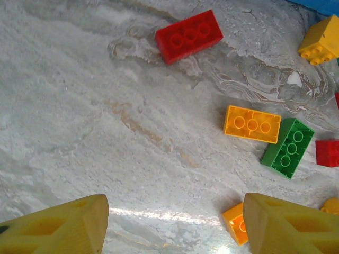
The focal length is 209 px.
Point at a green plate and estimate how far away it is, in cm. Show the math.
Location: (287, 149)
Opposite edges: (275, 169), (300, 122)
Size in pixels = sqrt((300 - 275)^2 + (169 - 122)^2) = 53 px
Actual size: about 6.1 cm
Distance = focal length * actual size / size in pixels = 209 * 6.1 / 53 = 24.1 cm
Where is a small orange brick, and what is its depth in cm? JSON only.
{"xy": [236, 223], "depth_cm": 22.3}
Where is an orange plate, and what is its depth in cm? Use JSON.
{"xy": [252, 124], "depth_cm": 22.8}
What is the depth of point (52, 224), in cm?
7.1
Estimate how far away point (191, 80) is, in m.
0.234
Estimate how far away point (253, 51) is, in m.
0.248
